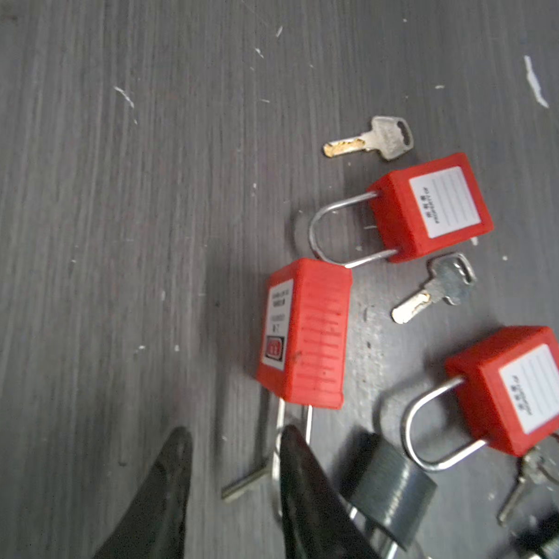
Q1. In the image from the wrist camera, what shift lines the gripper up on the key at column 453, row 278?
A1. You'd go 115 mm right and 10 mm up.

Q2. Which side of the fingers is the red padlock at column 512, row 383 on, and how far over?
A2. About 122 mm right.

Q3. what's the forward distance to the red padlock at column 512, row 383 from the fingertips along the gripper's pointing direction
A3. Roughly 37 mm ahead of the tips.

